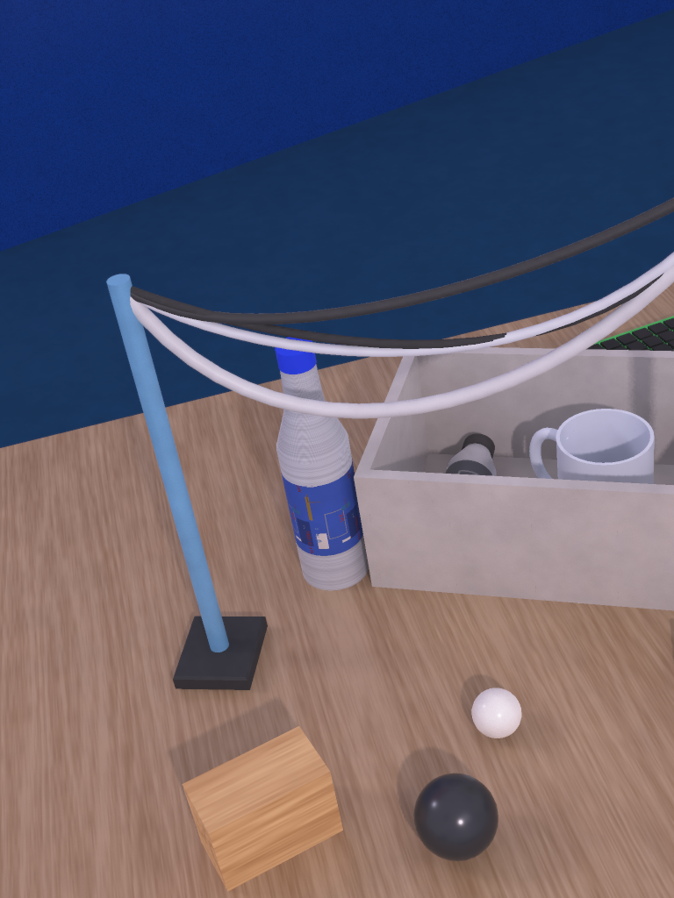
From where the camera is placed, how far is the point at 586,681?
0.942 m

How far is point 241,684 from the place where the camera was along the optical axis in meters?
0.979

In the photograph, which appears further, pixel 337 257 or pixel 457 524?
pixel 337 257

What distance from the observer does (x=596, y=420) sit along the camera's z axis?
3.461ft

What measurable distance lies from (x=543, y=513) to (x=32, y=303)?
8.569 feet

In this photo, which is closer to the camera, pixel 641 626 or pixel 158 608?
pixel 641 626

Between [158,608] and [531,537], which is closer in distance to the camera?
[531,537]

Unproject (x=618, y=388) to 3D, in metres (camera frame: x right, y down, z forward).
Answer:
(0.252, -0.054, 1.100)

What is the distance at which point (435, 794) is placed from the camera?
810mm

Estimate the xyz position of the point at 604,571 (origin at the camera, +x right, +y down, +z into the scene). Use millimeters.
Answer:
(214, 98, 983)

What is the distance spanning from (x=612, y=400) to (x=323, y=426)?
29.0cm

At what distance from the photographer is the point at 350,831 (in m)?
0.861

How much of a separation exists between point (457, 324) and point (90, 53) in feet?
4.665

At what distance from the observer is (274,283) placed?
3235 mm

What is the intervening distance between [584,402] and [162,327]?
1.481ft

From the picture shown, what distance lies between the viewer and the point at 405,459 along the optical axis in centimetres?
111.0

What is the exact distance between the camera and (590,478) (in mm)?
1001

